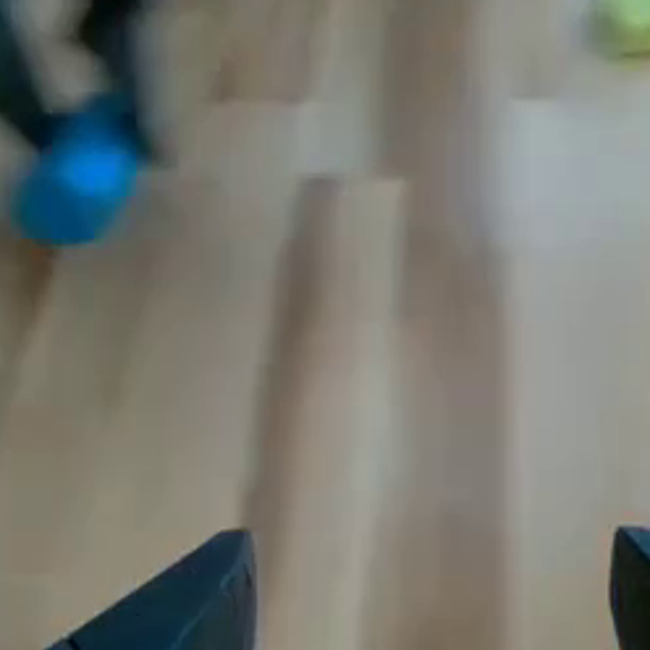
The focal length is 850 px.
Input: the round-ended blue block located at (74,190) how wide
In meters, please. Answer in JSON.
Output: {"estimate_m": 0.030}
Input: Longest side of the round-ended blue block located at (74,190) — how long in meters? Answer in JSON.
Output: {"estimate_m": 0.047}
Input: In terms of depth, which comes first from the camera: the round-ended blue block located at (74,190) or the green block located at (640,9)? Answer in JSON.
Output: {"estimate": "round-ended blue block"}
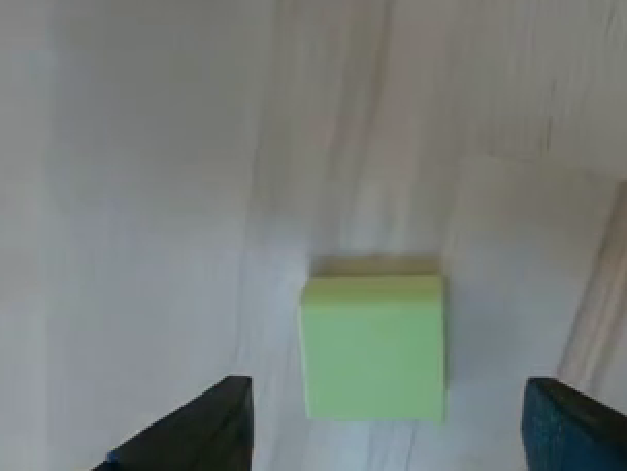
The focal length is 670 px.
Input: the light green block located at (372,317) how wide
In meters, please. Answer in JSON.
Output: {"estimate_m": 0.031}
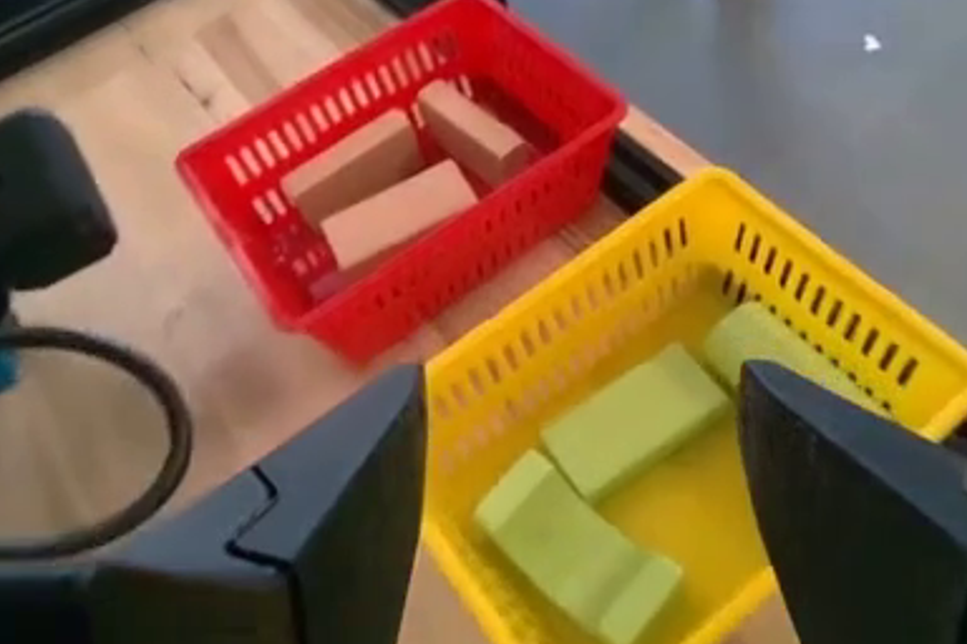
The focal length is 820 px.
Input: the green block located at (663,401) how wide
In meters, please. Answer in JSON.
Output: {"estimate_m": 0.030}
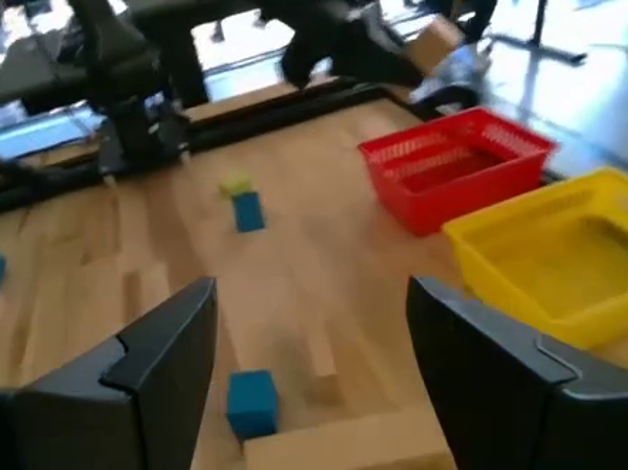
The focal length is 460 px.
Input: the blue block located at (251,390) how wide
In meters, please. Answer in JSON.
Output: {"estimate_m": 0.031}
